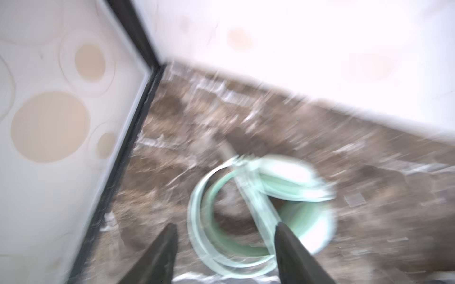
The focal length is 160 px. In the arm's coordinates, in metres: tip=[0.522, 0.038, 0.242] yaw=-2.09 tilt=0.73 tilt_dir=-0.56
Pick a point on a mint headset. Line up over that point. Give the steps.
Mint headset: at (295, 187)
Going straight down, the gripper lands at: (219, 202)
Error right in the picture ≈ 0.111 m
Error up in the picture ≈ 0.025 m
Picture right, in the arm's axes = (cos(yaw), sin(yaw)) = (cos(-2.09), sin(-2.09)) = (-0.496, -0.868)
Picture up, in the arm's axes = (-sin(yaw), cos(yaw)) = (0.868, -0.496)
Move = error right × picture right + error up × picture up = 0.111 × (-0.496, -0.868) + 0.025 × (0.868, -0.496) = (-0.033, -0.109) m
Target = tip + move = (0.522, 0.038) + (-0.033, -0.109) = (0.489, -0.071) m
Length of the move = √((-0.033)² + (-0.109)²) = 0.114 m
Lined up before the move (within 0.02 m)? 0.114 ≥ 0.02, so no
